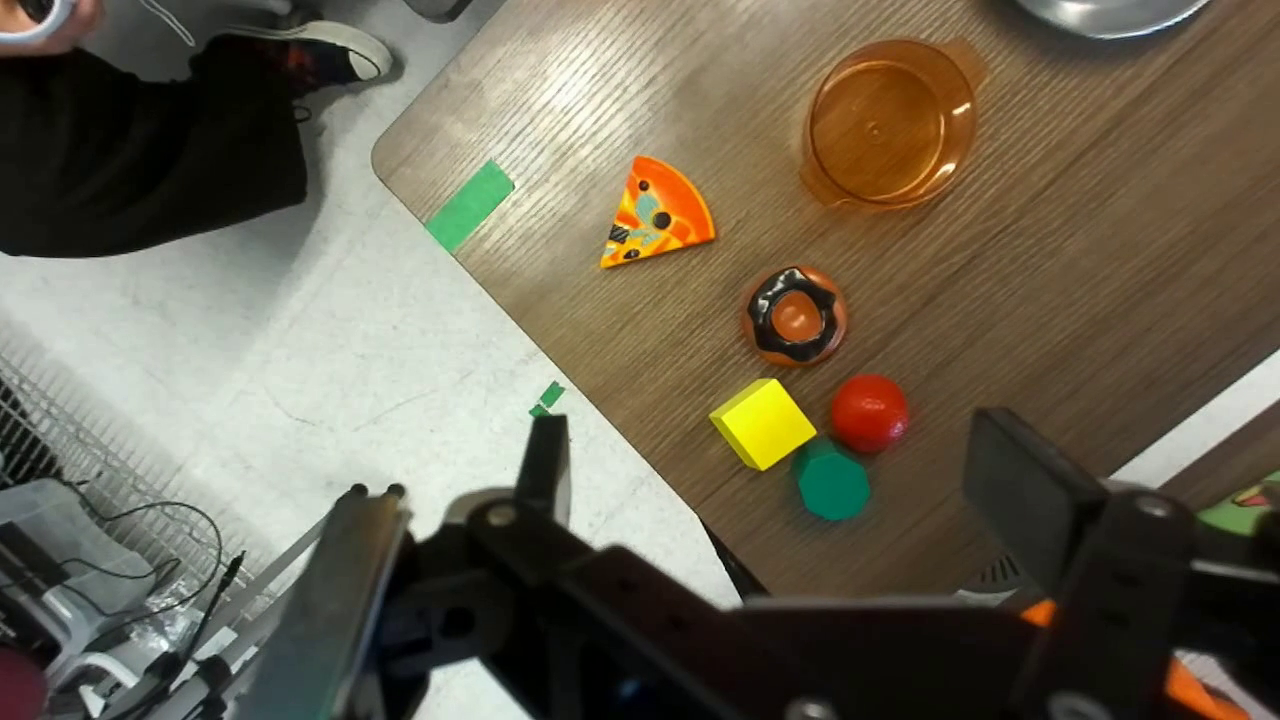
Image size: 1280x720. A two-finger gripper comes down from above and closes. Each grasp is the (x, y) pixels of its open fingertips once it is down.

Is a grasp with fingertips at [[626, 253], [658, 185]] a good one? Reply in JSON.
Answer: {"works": false, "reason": "too_narrow"}

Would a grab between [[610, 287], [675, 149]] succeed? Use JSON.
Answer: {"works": true}

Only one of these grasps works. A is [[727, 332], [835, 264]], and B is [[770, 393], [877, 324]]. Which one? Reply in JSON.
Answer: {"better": "A", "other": "slips"}

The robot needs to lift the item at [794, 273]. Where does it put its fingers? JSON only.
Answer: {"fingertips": [[764, 254], [820, 374]]}

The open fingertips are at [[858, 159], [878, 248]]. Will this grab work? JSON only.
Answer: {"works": true}

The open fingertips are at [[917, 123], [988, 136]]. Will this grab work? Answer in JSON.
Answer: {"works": true}

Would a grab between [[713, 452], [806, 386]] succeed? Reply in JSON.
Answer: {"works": true}

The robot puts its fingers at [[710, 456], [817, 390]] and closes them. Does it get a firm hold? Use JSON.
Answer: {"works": true}

